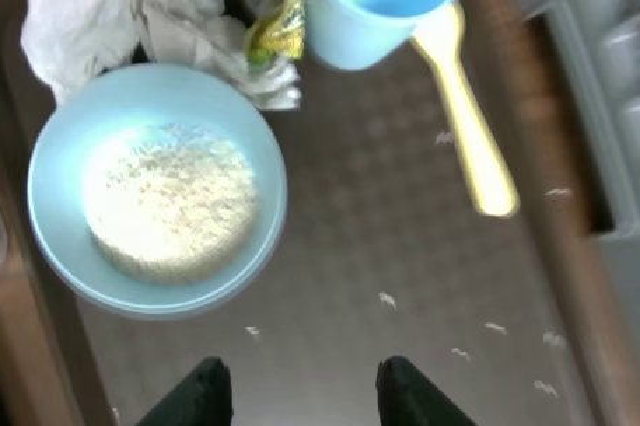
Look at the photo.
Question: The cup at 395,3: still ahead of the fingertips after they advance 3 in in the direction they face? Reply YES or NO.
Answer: YES

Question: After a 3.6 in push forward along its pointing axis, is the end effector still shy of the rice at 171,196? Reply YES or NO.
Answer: YES

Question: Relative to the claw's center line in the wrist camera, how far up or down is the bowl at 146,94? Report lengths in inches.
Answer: That's 1.1 in up, gripper frame.

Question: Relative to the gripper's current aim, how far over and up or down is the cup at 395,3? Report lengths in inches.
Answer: Shift 1.8 in to the right and 2.7 in up.

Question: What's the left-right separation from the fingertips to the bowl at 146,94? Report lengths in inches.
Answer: Best guess: 3.0 in to the left.

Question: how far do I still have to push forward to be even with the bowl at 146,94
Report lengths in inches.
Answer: Around 6.3 in forward.

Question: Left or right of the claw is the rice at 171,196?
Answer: Going by the photo, left.

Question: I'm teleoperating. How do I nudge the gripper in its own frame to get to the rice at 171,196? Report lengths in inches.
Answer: The TCP reaches the rice at 171,196 after a tool-frame translation of 2.8 in to the left, 1.1 in down and 6.4 in forward.

